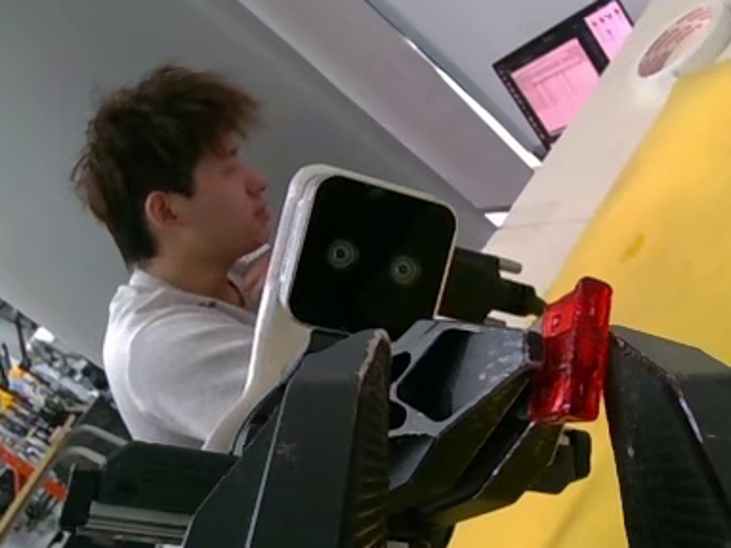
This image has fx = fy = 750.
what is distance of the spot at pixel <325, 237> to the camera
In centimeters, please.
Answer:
21.5
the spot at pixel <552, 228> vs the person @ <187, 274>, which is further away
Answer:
person @ <187, 274>
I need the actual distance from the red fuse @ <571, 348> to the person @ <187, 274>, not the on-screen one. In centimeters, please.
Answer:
86.7
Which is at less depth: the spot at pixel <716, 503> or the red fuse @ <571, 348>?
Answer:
spot at pixel <716, 503>
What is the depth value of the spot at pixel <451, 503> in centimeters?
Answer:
11.4
